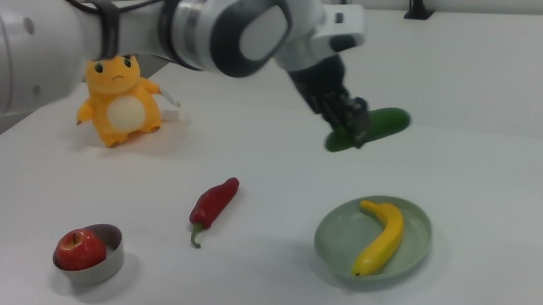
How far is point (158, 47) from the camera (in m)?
0.749
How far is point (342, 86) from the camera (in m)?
0.845
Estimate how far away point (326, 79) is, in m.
0.824
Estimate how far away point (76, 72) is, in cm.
56.0
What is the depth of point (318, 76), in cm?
81.7
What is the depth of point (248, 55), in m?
0.694
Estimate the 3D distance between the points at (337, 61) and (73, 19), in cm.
36.0
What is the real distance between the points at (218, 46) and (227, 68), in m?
0.030
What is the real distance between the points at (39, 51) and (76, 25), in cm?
5.0
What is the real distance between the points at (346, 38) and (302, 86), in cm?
9.6
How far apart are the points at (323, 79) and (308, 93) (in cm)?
3.2
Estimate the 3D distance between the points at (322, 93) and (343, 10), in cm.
11.2
